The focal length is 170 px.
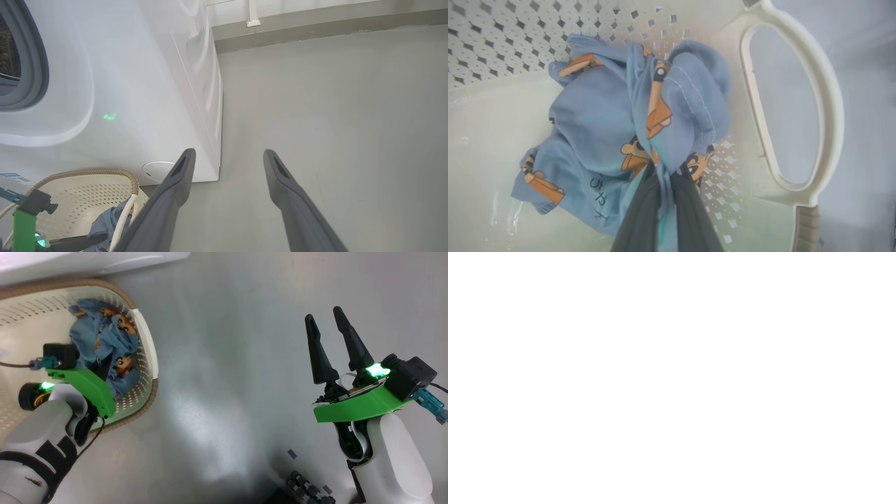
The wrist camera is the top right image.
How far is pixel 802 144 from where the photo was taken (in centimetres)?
30.5

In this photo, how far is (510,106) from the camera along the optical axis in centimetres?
14.1

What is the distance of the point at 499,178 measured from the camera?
0.135 m

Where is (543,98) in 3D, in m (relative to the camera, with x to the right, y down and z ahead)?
(-0.119, -0.021, 0.154)

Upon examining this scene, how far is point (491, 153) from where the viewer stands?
13.4 centimetres

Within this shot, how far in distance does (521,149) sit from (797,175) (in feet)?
1.298

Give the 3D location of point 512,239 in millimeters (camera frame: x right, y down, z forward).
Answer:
(-132, 97, 133)

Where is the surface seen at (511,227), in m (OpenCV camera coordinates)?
(-0.134, 0.088, 0.134)

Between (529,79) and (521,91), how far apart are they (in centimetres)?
1.2

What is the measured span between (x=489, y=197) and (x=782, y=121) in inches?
15.03

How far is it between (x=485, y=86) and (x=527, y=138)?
0.050 meters

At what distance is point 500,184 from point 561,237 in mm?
69

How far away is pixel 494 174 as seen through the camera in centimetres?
13.4

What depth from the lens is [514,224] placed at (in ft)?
0.444

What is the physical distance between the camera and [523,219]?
13.9 cm

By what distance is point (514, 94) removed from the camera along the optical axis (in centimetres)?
14.1

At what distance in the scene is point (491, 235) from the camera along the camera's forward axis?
0.128m
